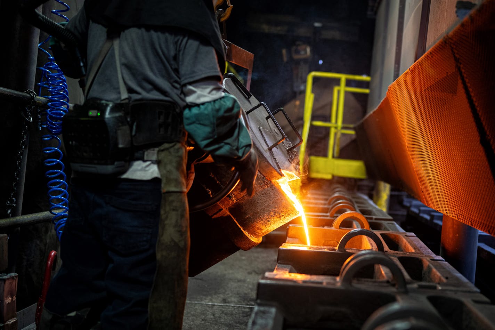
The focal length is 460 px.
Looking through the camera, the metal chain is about 1.98 metres away.
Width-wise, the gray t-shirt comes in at 0.54 metres.
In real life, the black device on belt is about 0.37 metres long.
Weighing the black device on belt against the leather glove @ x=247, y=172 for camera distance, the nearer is the black device on belt.
